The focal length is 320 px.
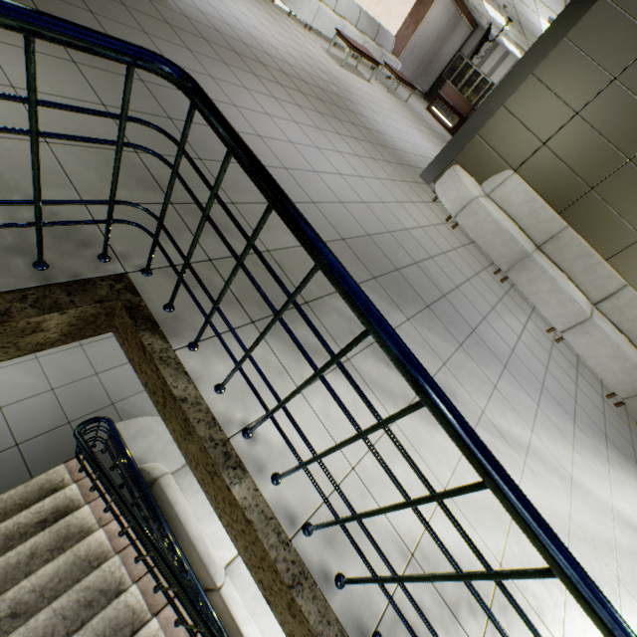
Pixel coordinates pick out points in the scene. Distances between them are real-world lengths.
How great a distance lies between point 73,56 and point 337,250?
2.55 m

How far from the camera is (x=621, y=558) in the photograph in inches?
103

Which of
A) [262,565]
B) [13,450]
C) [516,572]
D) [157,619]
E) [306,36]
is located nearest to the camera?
[516,572]

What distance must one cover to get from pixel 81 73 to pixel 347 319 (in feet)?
8.97

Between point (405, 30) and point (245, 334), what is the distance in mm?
15529

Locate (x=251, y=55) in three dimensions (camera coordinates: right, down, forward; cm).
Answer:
(-103, -404, 489)

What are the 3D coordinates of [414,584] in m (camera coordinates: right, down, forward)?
(0.47, 1.29, 1.54)

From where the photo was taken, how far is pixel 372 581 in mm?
1218

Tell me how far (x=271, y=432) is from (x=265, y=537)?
17.1 inches

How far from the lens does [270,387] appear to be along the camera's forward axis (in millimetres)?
1299

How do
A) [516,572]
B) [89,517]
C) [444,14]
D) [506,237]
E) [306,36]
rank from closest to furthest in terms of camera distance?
1. [516,572]
2. [89,517]
3. [506,237]
4. [306,36]
5. [444,14]

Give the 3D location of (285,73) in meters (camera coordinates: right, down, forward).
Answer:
(-0.56, -4.10, 5.33)

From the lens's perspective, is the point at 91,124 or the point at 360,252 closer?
the point at 91,124

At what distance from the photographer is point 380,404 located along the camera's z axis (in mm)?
2113

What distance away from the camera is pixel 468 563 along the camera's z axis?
69.9 inches

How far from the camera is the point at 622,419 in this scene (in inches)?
181

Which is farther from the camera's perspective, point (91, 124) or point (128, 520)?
point (128, 520)

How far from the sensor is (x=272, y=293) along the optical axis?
2158 millimetres

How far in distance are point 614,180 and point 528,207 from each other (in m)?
1.08

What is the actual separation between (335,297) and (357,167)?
9.54 feet

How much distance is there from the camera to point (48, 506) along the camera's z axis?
10.7 ft

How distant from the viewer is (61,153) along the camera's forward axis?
6.12 ft

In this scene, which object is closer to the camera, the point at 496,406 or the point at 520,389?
the point at 496,406
